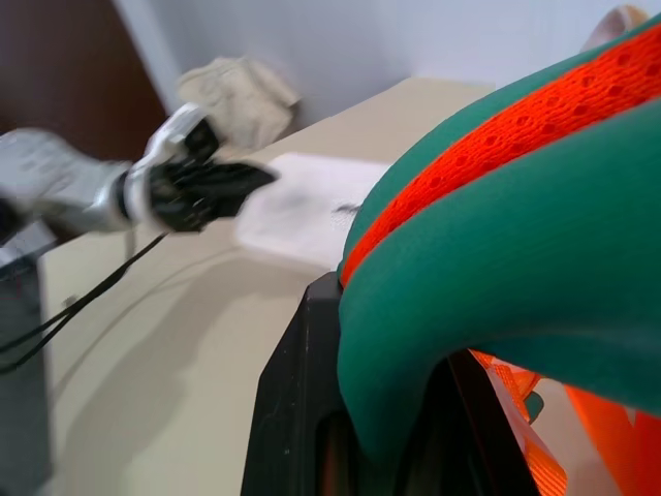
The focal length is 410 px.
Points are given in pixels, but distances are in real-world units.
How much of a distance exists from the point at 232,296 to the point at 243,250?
74 millimetres

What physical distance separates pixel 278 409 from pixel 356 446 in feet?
0.041

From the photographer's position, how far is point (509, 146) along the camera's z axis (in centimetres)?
5.8

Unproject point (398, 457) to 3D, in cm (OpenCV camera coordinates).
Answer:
(1.1, 3.2, 6.2)

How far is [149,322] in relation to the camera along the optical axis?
41.3cm

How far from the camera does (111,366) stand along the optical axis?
14.79 inches

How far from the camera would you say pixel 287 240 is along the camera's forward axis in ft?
1.540

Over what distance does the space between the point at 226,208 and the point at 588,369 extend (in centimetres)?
32.2

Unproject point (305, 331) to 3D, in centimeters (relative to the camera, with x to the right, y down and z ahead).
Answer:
(-0.3, 1.4, 6.7)

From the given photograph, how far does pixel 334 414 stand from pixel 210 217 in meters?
0.321

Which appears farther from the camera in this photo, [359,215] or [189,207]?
[189,207]

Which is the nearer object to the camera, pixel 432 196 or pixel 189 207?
pixel 432 196

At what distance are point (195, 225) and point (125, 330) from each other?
145 millimetres

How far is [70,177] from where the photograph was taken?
0.342 meters

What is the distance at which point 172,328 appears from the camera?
1.313 feet

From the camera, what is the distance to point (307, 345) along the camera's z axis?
64 mm

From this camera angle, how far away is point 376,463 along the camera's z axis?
6.2 centimetres

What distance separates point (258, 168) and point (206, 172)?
0.045m

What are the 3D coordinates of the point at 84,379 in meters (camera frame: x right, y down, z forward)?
(-0.220, 0.121, 0.369)

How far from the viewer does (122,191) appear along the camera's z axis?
34.7cm
